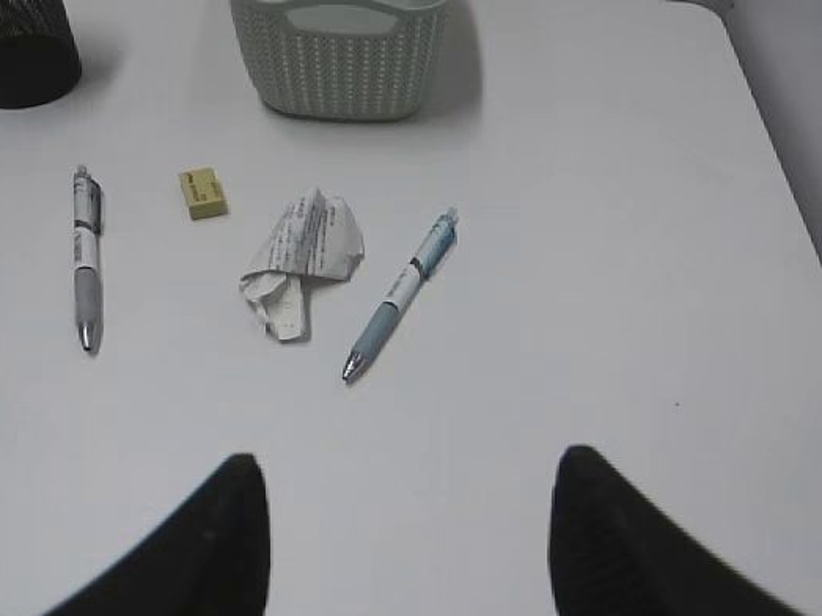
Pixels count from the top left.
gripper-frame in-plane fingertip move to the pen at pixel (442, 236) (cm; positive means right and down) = [2.3, 5.8]
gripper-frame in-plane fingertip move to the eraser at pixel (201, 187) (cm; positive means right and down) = [-12.3, 3.3]
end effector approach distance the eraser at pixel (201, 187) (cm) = 37.4
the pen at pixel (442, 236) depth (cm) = 46.5
